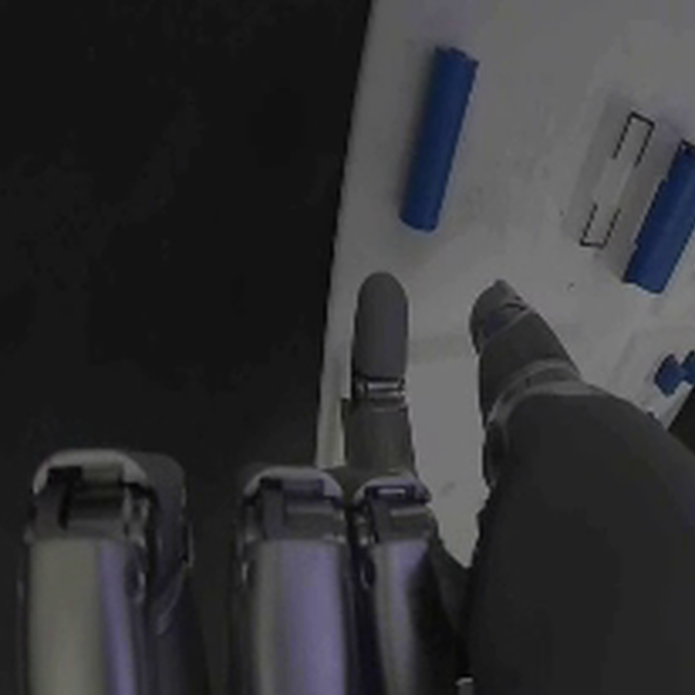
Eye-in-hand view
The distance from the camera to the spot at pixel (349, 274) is 17.2 cm.
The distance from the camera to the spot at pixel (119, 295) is 15.0 cm.
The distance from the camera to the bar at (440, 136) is 13.9 cm.
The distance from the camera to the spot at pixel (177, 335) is 16.6 cm.
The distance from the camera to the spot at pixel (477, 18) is 13.7 cm.
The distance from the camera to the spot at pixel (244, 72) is 12.8 cm.
